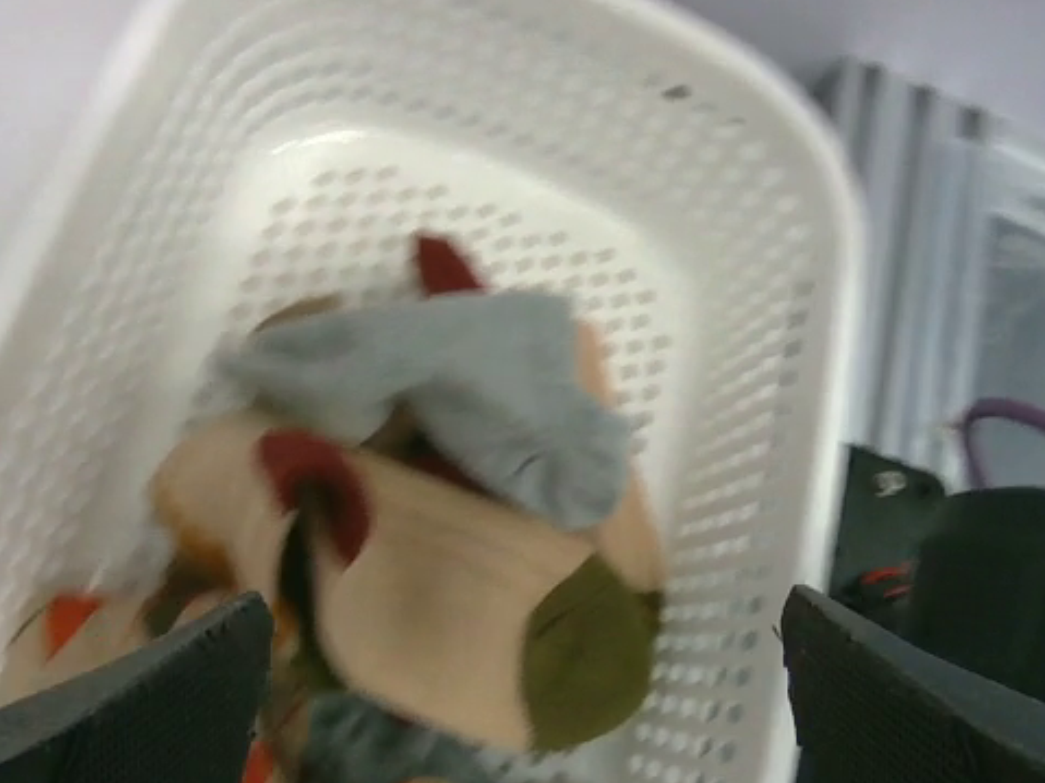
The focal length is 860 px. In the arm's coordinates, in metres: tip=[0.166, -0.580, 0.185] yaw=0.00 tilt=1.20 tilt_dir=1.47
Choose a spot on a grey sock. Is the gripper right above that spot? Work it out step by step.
Grey sock: at (450, 389)
Going straight down, the gripper lands at: (426, 677)
Offset right in the image ≈ 0.000 m
Offset up in the image ≈ 0.083 m
Image right, in the arm's axes = (cos(yaw), sin(yaw)) = (cos(0.00), sin(0.00)) = (1.000, 0.000)
Image up, in the arm's axes = (-sin(yaw), cos(yaw)) = (0.000, 1.000)
Move = offset right × image right + offset up × image up = 0.000 × (1.000, 0.000) + 0.083 × (0.000, 1.000) = (0.000, 0.083) m
Goal = tip + move = (0.166, -0.580) + (0.000, 0.083) = (0.166, -0.497) m
Distance to move = √(0.000² + 0.083²) = 0.083 m
Lined up (within 0.02 m)? 0.083 ≥ 0.02, so no
